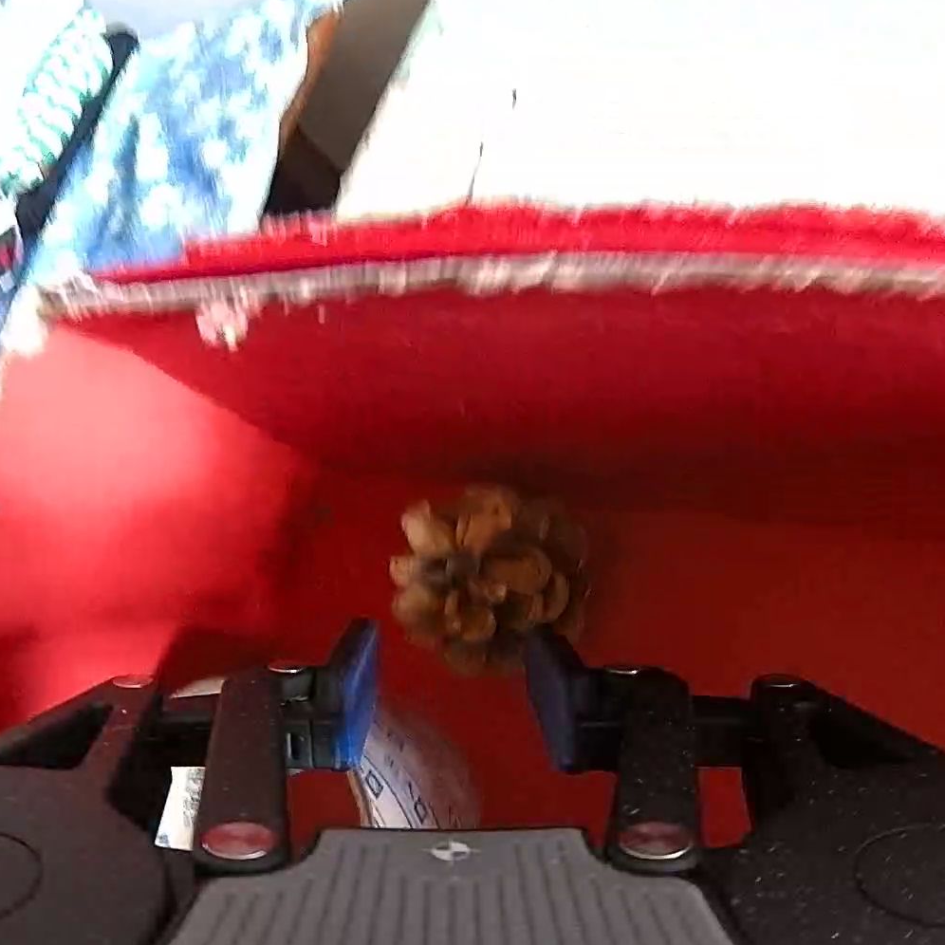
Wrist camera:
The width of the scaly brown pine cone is 4.9 cm.
